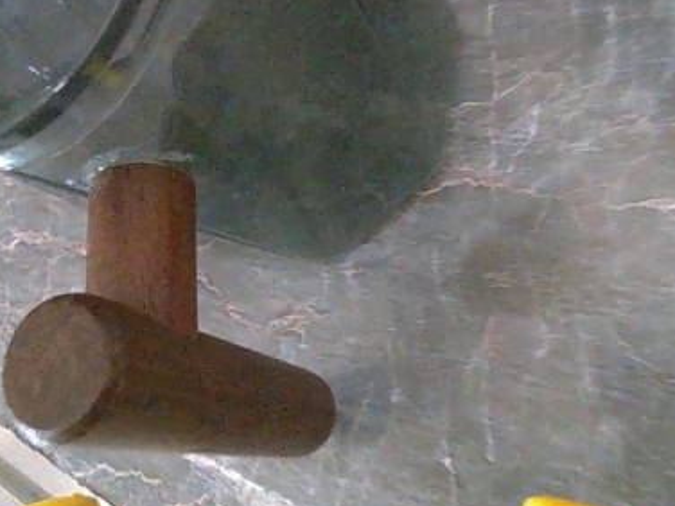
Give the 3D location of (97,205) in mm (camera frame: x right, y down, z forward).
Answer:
(-36, -7, 103)

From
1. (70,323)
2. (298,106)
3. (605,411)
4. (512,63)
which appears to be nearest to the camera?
(70,323)

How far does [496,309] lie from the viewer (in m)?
0.16

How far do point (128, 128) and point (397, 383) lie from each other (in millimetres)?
94

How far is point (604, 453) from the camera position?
0.14m

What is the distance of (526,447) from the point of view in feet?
0.49

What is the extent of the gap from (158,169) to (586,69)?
10.2cm

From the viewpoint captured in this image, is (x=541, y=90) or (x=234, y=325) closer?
(x=541, y=90)

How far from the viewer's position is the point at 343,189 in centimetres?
17.7

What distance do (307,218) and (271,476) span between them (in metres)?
0.07

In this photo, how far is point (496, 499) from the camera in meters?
0.15

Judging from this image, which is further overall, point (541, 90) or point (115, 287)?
point (541, 90)

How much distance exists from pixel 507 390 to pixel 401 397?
0.02 metres

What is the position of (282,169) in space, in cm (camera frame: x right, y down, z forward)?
(-1.4, -2.2, 18.4)

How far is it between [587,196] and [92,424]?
0.11 m

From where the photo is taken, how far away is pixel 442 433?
0.515 feet

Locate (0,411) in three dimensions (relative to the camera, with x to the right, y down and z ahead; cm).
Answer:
(-10.3, 4.9, 21.0)

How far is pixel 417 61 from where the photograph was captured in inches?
6.89

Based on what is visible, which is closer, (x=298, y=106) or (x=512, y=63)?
(x=512, y=63)

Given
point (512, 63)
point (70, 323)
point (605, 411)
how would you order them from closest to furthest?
point (70, 323) < point (605, 411) < point (512, 63)

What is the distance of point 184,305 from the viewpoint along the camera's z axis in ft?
0.34

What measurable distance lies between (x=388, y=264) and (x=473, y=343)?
0.03 metres

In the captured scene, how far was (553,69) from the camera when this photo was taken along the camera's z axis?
0.16 m
